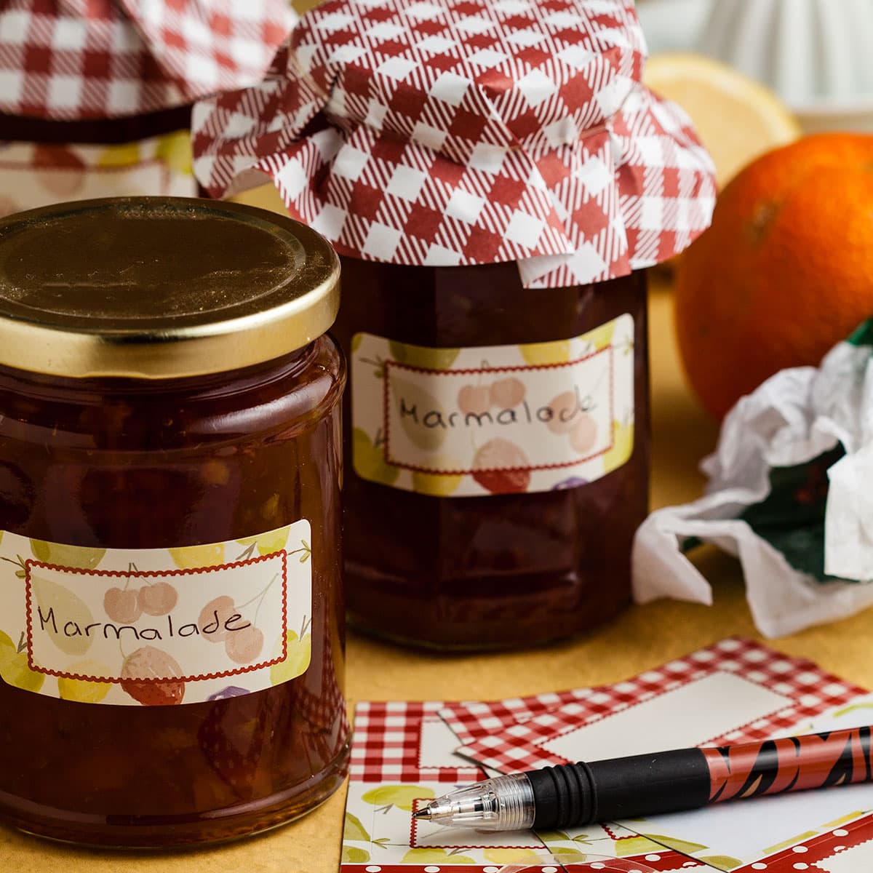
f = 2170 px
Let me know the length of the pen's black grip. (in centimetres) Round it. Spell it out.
Three centimetres.
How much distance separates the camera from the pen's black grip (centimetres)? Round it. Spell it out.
Forty centimetres.
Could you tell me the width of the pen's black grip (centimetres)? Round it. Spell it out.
One centimetre.
